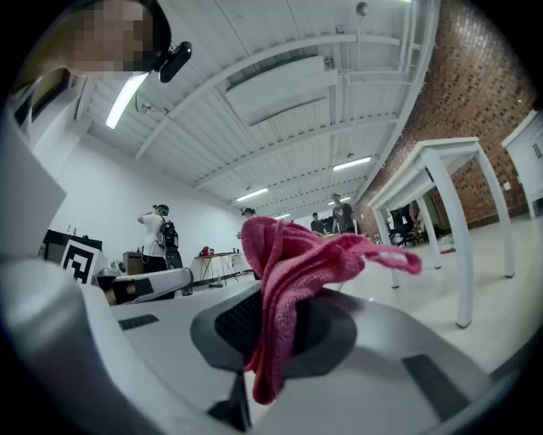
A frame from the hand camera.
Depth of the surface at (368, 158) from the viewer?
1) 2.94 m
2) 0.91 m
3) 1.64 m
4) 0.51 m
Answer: 1)
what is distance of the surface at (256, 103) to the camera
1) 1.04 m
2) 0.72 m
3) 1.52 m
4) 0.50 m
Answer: 3)
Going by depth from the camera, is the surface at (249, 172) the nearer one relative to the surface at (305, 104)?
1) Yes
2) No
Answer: 2)
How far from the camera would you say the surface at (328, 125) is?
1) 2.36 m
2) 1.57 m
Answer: 1)
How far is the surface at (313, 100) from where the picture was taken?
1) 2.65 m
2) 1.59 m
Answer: 2)
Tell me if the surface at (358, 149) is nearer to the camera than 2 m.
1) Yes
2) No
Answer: 2)
